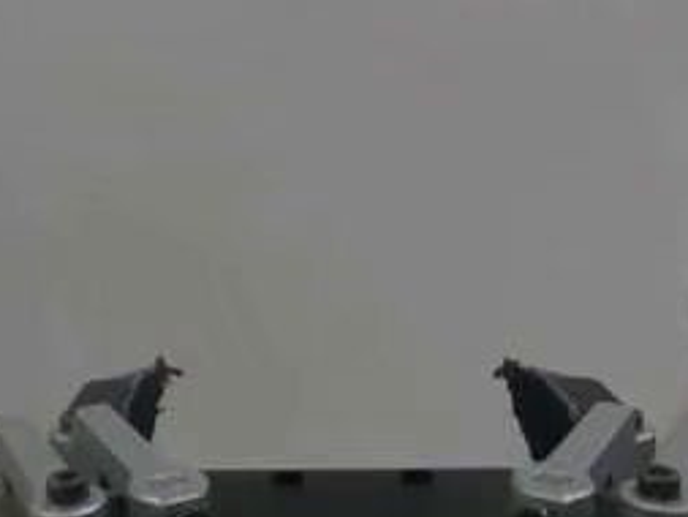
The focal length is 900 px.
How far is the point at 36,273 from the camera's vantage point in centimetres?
65.2

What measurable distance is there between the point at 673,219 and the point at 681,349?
96mm

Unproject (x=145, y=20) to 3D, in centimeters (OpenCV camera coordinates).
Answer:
(-14.6, -17.4, 63.6)

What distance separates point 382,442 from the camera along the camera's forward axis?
0.68 m

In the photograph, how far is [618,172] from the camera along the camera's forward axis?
0.66 metres

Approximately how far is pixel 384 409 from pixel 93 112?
1.001 ft

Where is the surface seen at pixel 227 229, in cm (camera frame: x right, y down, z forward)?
(-8.7, -2.2, 65.4)

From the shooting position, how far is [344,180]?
0.65 m

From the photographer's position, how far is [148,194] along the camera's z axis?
0.65 meters

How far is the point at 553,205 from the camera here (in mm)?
661

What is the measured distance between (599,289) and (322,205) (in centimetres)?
21.2

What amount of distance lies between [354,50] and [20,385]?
1.145 feet

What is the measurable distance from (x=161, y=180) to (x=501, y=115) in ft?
0.83

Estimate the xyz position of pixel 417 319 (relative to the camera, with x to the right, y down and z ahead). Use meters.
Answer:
(0.052, 0.043, 0.667)

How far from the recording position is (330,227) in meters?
0.66

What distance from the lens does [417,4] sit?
2.104 feet

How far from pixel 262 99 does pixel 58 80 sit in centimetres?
15.1

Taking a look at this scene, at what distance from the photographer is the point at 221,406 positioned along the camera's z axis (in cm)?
66.8
